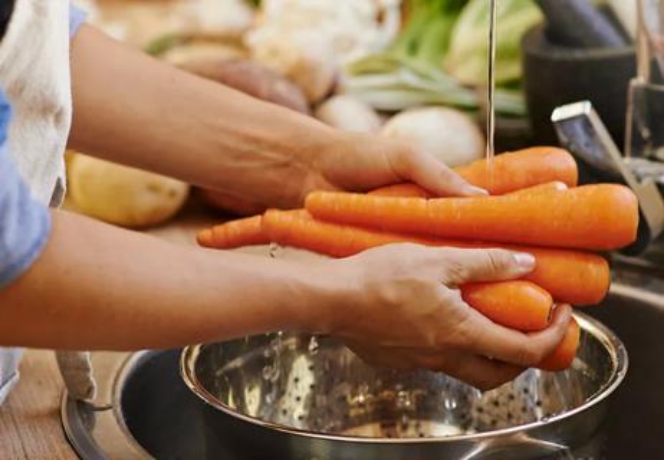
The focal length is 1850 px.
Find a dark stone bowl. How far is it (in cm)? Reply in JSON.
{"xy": [575, 82], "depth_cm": 142.3}
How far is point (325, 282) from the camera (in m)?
0.998
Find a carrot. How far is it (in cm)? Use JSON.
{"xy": [349, 242], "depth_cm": 114.8}
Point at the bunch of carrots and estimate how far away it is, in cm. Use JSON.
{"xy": [492, 220], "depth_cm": 110.5}
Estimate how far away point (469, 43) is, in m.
1.664
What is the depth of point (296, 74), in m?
1.542
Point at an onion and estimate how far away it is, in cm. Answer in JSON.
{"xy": [439, 134], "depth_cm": 146.0}
